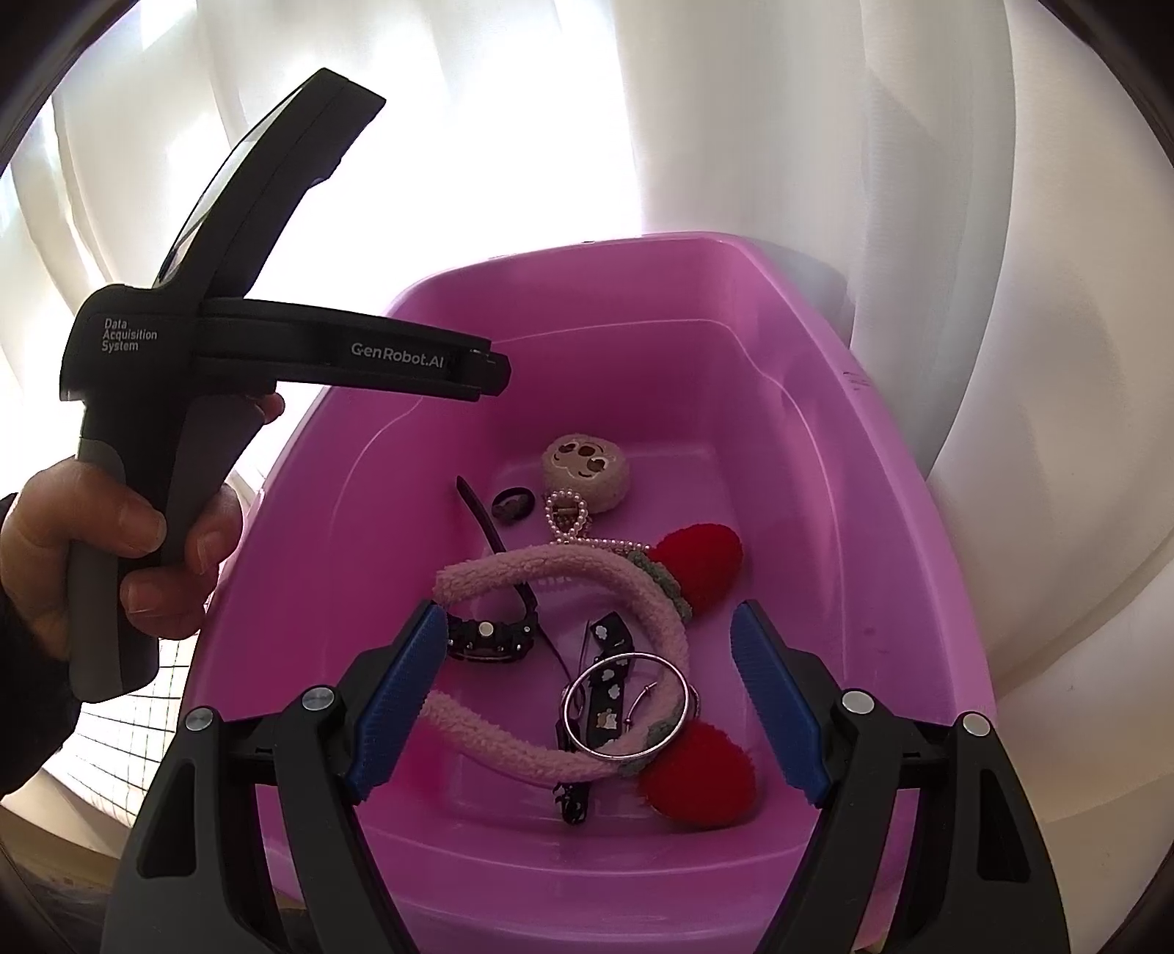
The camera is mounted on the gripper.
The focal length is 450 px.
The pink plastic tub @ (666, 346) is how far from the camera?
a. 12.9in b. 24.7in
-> a. 12.9in
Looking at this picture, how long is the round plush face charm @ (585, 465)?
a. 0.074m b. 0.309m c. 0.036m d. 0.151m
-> a. 0.074m
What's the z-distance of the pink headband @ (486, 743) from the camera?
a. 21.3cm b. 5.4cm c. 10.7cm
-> a. 21.3cm
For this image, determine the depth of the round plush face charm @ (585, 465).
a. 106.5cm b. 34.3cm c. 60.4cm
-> b. 34.3cm
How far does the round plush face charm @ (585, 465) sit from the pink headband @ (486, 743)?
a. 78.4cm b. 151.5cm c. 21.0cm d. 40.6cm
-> c. 21.0cm
